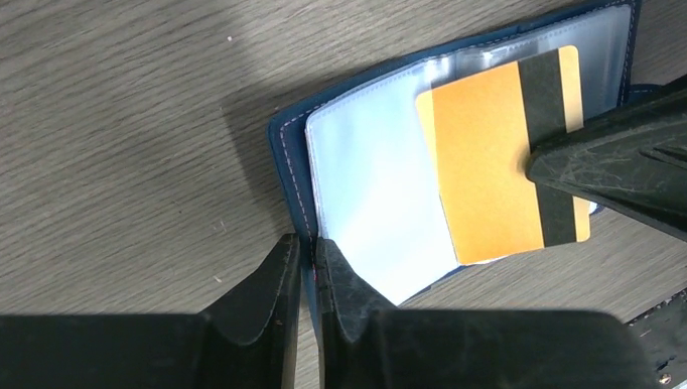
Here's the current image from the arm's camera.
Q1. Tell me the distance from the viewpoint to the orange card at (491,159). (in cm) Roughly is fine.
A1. 17 centimetres

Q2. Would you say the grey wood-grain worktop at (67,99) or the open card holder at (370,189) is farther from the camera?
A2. the open card holder

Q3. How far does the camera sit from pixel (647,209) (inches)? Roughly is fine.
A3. 6 inches

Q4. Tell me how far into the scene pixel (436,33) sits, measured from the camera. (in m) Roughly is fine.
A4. 0.15 metres

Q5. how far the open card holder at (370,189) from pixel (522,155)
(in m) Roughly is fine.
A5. 0.06 metres

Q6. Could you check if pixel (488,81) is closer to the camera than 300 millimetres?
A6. yep

